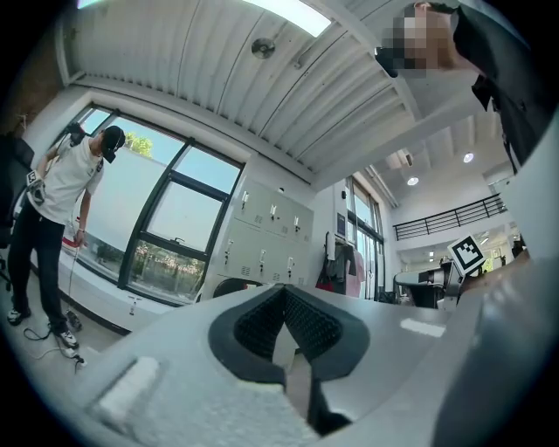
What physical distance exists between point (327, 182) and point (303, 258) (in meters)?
1.48

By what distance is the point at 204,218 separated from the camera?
5.037ft

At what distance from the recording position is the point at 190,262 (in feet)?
4.38

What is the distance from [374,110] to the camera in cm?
111.0

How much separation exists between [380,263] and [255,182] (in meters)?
5.36

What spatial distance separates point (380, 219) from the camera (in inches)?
199.97

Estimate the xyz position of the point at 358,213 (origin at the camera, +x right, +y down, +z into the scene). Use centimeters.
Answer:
(250.2, -22.2, 394.1)

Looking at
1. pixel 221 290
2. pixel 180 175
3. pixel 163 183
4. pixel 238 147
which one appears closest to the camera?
pixel 221 290

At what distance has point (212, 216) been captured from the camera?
159.9 centimetres

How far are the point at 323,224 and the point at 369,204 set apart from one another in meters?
3.84

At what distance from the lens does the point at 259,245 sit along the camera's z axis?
1.07 meters

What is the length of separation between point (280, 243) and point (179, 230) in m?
1.21

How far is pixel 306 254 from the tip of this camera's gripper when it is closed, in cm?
128.9

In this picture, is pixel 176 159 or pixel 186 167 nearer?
pixel 176 159

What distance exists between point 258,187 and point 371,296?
464.2cm

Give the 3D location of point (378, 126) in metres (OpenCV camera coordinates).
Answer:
(1.263, -1.228, 1.269)

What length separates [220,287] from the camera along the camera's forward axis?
794 mm

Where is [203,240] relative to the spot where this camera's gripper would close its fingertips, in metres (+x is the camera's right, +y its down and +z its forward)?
(-0.957, 0.195, 1.365)

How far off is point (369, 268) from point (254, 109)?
192.44 inches

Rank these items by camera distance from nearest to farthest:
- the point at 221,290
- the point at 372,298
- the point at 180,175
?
the point at 221,290
the point at 180,175
the point at 372,298

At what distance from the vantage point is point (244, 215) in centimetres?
106.3

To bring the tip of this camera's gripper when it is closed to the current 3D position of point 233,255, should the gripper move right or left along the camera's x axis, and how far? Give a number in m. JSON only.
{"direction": "left", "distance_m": 0.365}

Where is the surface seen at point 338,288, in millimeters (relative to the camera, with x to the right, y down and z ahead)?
(838, 1008, 1733)

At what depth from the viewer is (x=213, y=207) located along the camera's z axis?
1.62m

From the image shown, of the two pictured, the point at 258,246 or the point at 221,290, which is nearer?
the point at 221,290

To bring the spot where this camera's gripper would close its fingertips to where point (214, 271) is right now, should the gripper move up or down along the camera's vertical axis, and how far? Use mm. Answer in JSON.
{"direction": "down", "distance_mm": 301}

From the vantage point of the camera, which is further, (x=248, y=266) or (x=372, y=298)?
(x=372, y=298)
